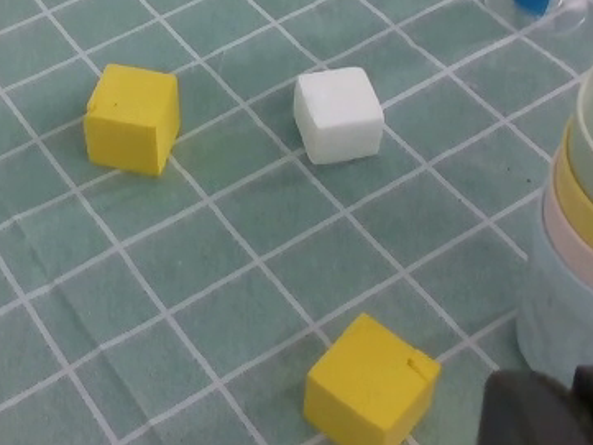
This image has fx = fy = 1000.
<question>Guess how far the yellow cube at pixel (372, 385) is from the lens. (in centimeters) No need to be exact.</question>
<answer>36 cm</answer>
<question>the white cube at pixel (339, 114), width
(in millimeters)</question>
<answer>39 mm</answer>
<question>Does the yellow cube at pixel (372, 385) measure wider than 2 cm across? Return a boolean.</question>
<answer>true</answer>
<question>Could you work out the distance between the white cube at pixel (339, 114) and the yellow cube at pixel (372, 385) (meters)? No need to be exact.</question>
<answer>0.14 m</answer>
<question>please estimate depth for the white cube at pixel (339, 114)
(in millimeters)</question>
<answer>460 mm</answer>
